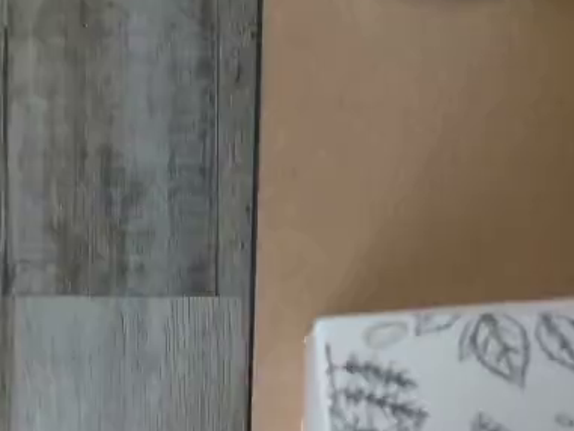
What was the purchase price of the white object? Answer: The price of the white object cannot be determined from the photo.
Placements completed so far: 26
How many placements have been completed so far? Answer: 26 placements
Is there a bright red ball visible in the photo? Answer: No, there is not.
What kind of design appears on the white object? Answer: It bears dark line drawings of leaves and leafy sprigs.
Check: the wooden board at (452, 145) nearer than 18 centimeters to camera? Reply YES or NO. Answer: NO
